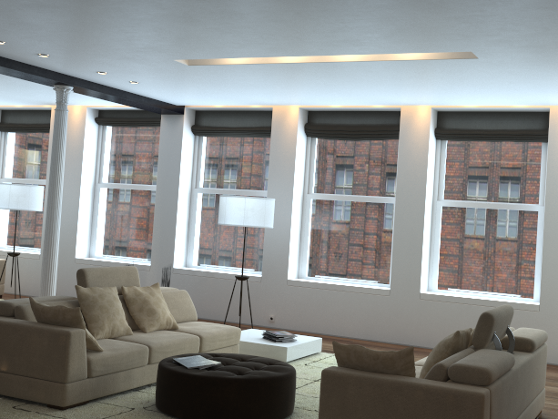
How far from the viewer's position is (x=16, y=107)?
43.4ft

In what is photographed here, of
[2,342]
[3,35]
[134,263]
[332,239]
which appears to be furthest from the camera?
[134,263]

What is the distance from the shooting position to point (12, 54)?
838 centimetres

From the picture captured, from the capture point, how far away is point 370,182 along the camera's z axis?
35.4 ft

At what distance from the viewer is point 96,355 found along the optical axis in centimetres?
615

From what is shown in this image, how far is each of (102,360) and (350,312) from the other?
4.84 meters

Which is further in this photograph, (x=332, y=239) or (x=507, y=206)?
(x=332, y=239)

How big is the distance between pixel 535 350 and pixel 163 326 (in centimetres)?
329

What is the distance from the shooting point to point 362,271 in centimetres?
1076

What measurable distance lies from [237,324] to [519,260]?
3.86 metres

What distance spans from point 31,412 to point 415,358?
4764 mm

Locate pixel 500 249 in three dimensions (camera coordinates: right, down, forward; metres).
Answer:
(2.75, 0.49, 9.96)

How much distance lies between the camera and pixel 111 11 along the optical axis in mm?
6230

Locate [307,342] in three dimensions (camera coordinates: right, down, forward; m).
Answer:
(0.30, 1.43, 8.69)

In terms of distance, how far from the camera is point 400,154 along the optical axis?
33.6ft

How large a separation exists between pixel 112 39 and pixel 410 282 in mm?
4894

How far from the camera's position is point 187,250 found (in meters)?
12.0

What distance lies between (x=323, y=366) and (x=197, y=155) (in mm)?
4780

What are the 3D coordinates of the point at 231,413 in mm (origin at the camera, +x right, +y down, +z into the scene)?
(-328, 1424, 5682)

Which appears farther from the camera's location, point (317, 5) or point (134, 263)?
point (134, 263)

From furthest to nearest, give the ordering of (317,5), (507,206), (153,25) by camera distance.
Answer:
(507,206) → (153,25) → (317,5)

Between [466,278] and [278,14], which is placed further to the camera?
[466,278]

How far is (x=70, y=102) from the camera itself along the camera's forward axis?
12039mm
